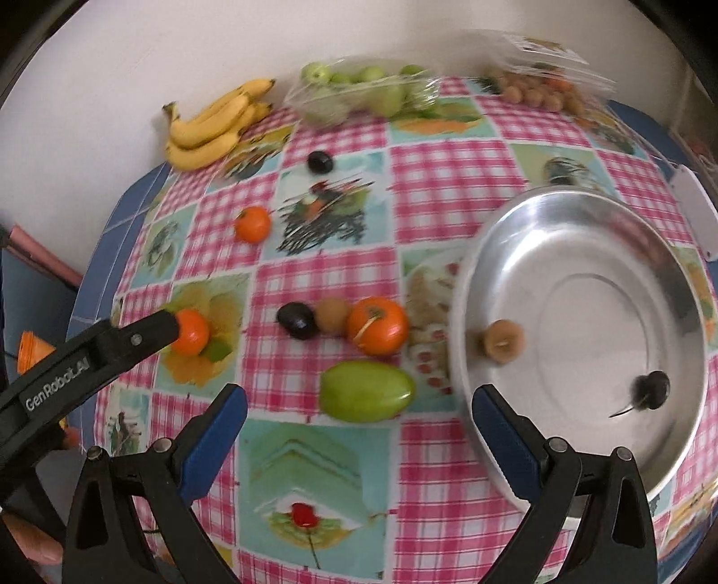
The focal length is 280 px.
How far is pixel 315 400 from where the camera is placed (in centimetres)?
17.9

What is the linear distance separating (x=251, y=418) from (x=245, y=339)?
65 millimetres

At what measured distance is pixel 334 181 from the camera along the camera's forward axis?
0.250m

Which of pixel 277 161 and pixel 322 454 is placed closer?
pixel 322 454

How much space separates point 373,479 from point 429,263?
6.01 inches

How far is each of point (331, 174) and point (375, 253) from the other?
11.3cm

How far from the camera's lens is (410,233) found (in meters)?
0.207

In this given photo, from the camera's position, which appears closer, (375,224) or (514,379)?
(514,379)

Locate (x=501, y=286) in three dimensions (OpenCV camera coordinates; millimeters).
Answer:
(98, -15, 169)

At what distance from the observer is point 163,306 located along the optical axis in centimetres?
25.7

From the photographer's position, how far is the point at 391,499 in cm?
14.1

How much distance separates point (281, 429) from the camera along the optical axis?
176 mm

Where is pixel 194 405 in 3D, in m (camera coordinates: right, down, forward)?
(-0.143, 0.086, 0.201)

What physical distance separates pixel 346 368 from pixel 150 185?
59.5 cm

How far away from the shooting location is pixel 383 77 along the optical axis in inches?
10.81

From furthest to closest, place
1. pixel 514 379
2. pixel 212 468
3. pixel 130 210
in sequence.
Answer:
pixel 130 210 → pixel 514 379 → pixel 212 468

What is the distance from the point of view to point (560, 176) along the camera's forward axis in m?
0.189

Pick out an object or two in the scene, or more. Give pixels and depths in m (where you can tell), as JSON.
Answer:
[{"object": "orange", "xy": [377, 325], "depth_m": 0.154}, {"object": "dark stemmed fruit", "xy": [653, 390]}, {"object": "dark plum", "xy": [296, 320], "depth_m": 0.180}, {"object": "brown round fruit", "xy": [331, 316], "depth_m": 0.176}, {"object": "steel plate", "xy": [673, 270]}]
